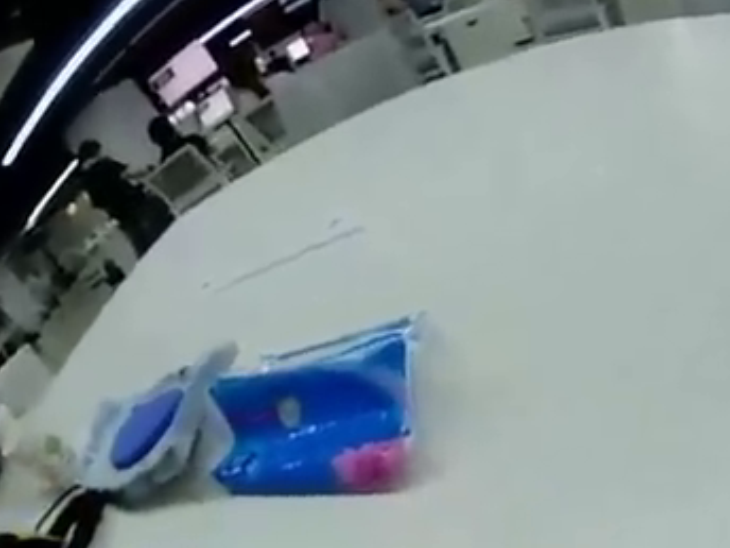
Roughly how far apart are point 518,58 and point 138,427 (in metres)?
0.86

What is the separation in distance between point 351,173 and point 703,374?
522mm

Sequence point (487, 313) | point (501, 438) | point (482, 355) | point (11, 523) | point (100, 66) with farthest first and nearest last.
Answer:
point (100, 66), point (11, 523), point (487, 313), point (482, 355), point (501, 438)

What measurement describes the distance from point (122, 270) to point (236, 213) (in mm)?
4269

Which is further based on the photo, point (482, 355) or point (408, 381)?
point (482, 355)

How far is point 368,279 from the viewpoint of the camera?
352 mm

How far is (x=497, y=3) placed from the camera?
2.48 meters

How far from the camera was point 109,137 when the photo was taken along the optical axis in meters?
4.83

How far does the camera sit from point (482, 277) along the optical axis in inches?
11.08

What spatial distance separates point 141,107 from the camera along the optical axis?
4927 millimetres

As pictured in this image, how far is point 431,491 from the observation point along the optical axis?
176 mm

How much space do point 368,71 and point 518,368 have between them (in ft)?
3.96

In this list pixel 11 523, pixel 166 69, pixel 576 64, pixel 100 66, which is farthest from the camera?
pixel 100 66

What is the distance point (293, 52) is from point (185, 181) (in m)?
1.29

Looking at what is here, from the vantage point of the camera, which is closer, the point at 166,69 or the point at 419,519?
the point at 419,519

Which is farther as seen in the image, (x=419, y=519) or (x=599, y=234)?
(x=599, y=234)

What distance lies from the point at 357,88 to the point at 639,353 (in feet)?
4.07

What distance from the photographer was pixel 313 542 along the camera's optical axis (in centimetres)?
18.2

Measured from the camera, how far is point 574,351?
0.20 metres

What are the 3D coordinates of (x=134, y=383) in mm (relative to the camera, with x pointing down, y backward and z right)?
(116, -455, -268)

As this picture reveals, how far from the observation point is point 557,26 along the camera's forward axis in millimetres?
2408

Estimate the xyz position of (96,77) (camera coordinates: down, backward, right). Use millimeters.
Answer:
(-2677, -4471, -3260)

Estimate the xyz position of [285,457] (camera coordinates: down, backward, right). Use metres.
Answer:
(0.097, -0.221, -0.043)
